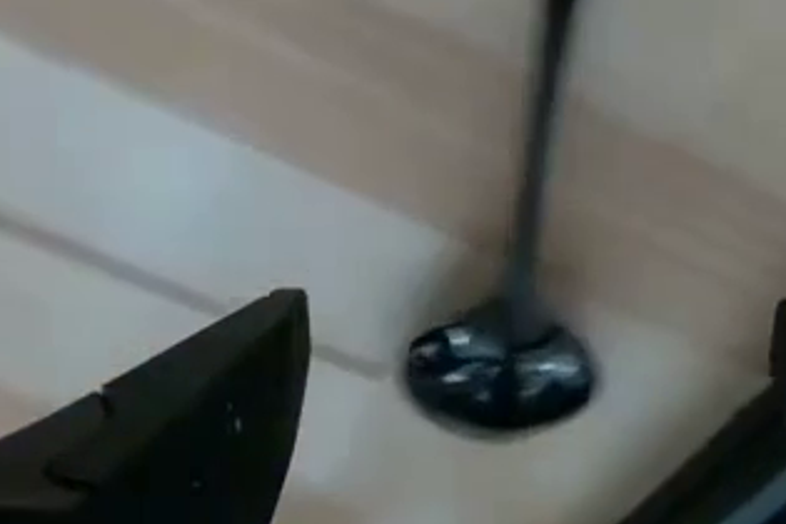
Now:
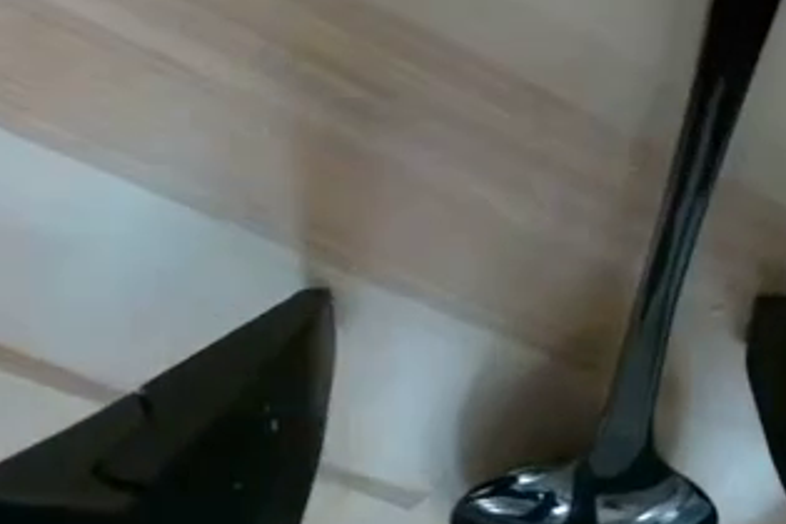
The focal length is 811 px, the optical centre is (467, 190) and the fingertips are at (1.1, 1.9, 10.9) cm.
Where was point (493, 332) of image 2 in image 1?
[422, 223]
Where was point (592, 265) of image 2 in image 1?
[490, 170]
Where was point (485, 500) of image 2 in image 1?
[428, 362]
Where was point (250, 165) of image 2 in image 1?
[227, 85]
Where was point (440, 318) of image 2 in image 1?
[382, 212]
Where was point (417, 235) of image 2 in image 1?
[359, 144]
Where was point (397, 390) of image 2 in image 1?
[358, 278]
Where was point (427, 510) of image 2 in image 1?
[388, 377]
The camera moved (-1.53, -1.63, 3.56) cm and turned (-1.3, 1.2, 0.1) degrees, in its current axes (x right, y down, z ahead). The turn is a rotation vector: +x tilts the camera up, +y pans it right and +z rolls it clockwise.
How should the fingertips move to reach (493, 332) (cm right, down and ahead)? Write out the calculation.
In image 1: (422, 223)
Lens distortion: small
With the camera's turn undone = (422, 223) rotated by (1.3, -1.2, -0.1) degrees = (405, 205)
Shift in y = 205 − 332 = -127 px
Pixels from centre = 205 − 190 = 15 px
Depth = (focal length × move down − pixels from centre × move ahead) ÷ shift = (811 × (-1.63) − 15 × 3.56) ÷ (-127) = (-1321.93 − 53.4) ÷ (-127) = -1375.33 ÷ (-127) = 10.8 cm
Right of the camera = (x − centre x) × depth ÷ focal length = (493 − 467) × 10.8 ÷ 811 = 0.3 cm
Down from the camera = (y − centre y) × depth ÷ focal length = (332 − 190) × 10.8 ÷ 811 = 1.9 cm
Offset = (right, down, depth) − fingertips = (0.3, 1.9, 10.8) − (1.1, 1.9, 10.9) = (-0.8, 0.0, -0.1) cm
Would closing now pinch that exact spot? yes
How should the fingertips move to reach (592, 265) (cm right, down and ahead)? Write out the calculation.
In image 1: (490, 170)
Lens distortion: small
With the camera's turn undone = (490, 170) rotated by (1.3, -1.2, -0.1) degrees = (473, 152)
Shift in x = 473 − 592 = -119 px
Pixels from centre = 473 − 467 = 6 px
Depth = (focal length × move right − pixels from centre × move ahead) ÷ shift = (811 × (-1.53) − 6 × 3.56) ÷ (-119) = (-1240.83 − 21.36) ÷ (-119) = -1262.19 ÷ (-119) = 10.6 cm
Right of the camera = (x − centre x) × depth ÷ focal length = (592 − 467) × 10.6 ÷ 811 = 1.6 cm
Down from the camera = (y − centre y) × depth ÷ focal length = (265 − 190) × 10.6 ÷ 811 = 1.0 cm
Offset = (right, down, depth) − fingertips = (1.6, 1.0, 10.6) − (1.1, 1.9, 10.9) = (0.5, -0.9, -0.3) cm
Would closing now pinch that exact spot? yes
